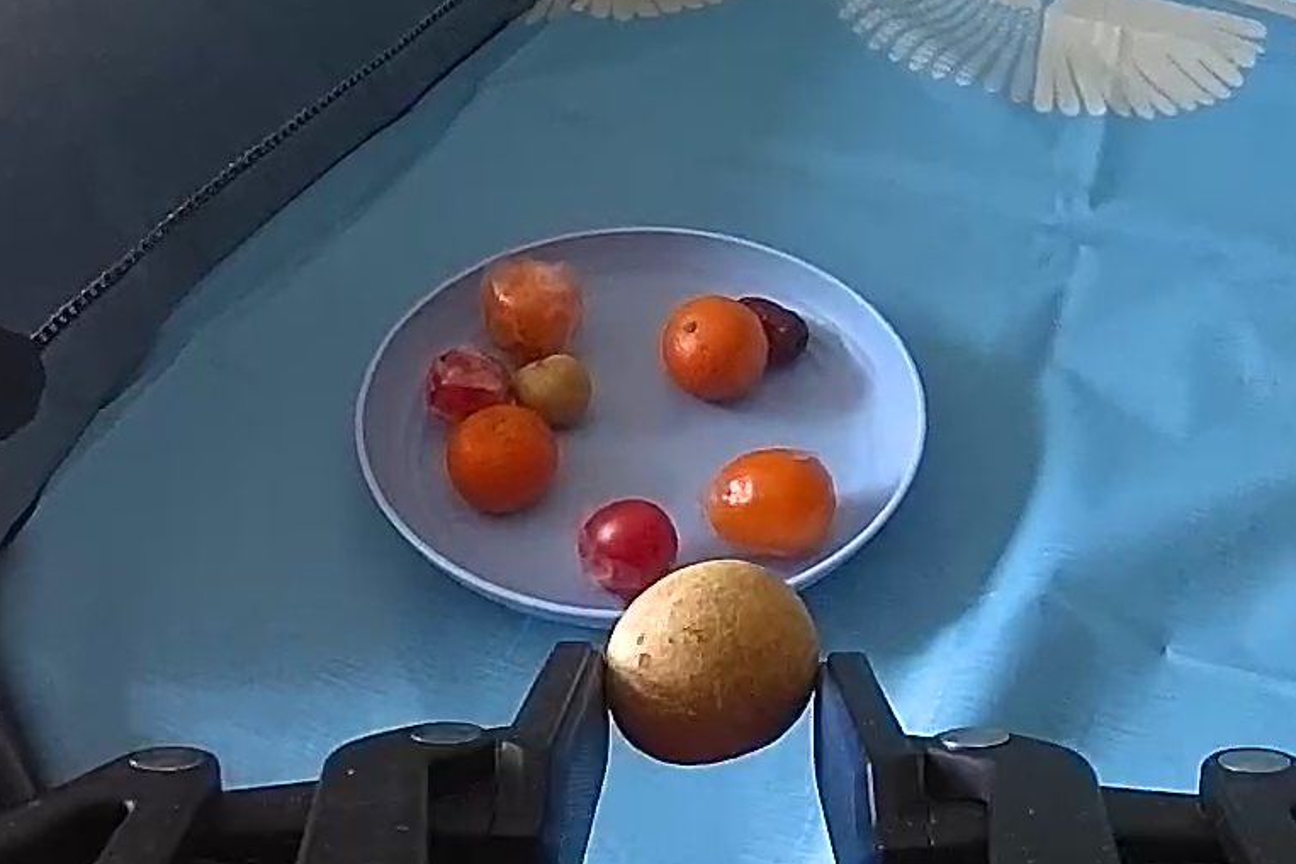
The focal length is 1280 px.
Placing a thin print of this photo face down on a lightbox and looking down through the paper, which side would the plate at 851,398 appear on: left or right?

left

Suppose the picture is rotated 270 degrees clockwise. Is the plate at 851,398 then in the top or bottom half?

top

